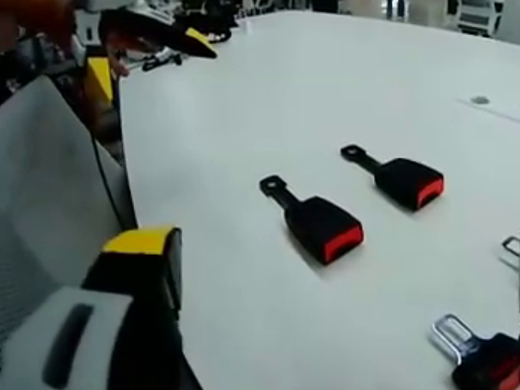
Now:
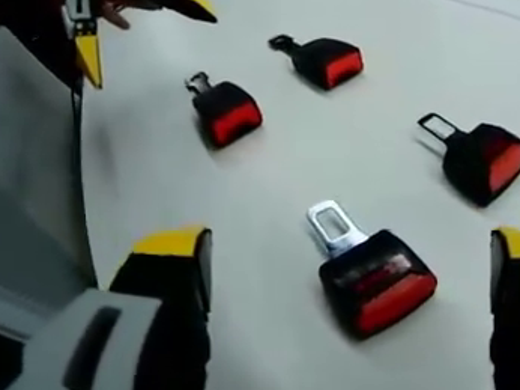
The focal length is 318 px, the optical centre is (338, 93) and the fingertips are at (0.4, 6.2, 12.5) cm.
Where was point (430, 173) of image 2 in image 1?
[513, 285]
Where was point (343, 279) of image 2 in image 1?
[480, 373]
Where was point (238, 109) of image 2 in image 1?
[344, 230]
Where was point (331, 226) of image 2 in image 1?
[452, 334]
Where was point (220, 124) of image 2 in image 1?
[328, 244]
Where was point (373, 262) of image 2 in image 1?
[496, 357]
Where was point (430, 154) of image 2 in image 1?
[510, 269]
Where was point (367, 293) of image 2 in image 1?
[498, 379]
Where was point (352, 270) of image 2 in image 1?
[484, 366]
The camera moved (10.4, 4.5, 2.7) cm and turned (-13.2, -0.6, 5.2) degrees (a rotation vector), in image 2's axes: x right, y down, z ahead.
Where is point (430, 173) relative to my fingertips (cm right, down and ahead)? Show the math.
Match in image 1: (513, 285)
Lens distortion: too large to triangulate
Estimated depth ≈ 21.5 cm
Right of the camera ≈ 6.6 cm
Down from the camera ≈ 5.7 cm
Offset = (right, down, depth) - fingertips = (6.6, 5.7, 21.5) - (0.4, 6.2, 12.5) = (6.2, -0.5, 9.0) cm
Would closing now pinch that exact spot? no
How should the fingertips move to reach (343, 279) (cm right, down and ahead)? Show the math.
Match in image 1: (480, 373)
Lens distortion: too large to triangulate
Estimated depth ≈ 13.5 cm
Right of the camera ≈ 0.2 cm
Down from the camera ≈ 9.0 cm
Offset = (right, down, depth) - fingertips = (0.2, 9.0, 13.5) - (0.4, 6.2, 12.5) = (-0.2, 2.8, 1.0) cm
Would closing now pinch that exact spot? no
